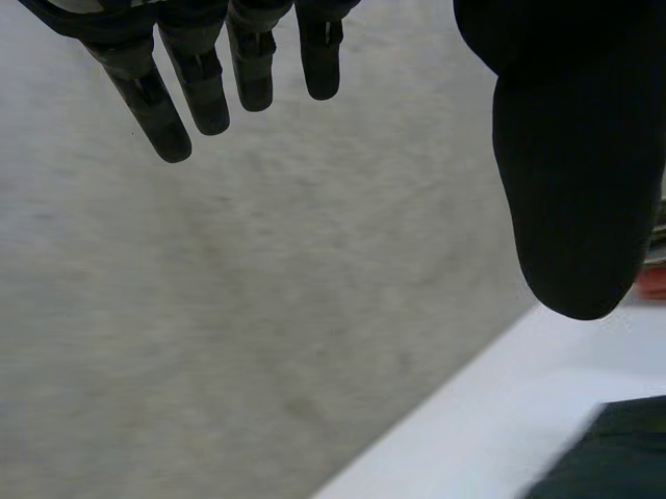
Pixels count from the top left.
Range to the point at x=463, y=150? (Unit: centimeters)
81.4 centimeters

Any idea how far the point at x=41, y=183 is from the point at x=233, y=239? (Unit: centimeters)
24.8 centimeters

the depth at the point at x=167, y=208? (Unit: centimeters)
56.5 centimeters

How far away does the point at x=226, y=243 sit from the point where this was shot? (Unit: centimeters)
58.6 centimeters

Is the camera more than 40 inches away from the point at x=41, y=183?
No

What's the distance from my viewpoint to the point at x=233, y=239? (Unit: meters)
0.592 meters

